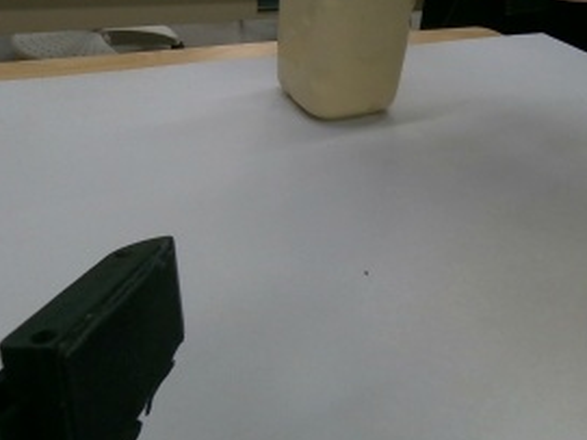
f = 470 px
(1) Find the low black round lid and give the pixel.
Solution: There isn't a low black round lid in this view.
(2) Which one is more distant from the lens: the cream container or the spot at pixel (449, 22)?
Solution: The spot at pixel (449, 22)
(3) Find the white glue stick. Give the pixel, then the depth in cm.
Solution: There isn't a white glue stick in this view.
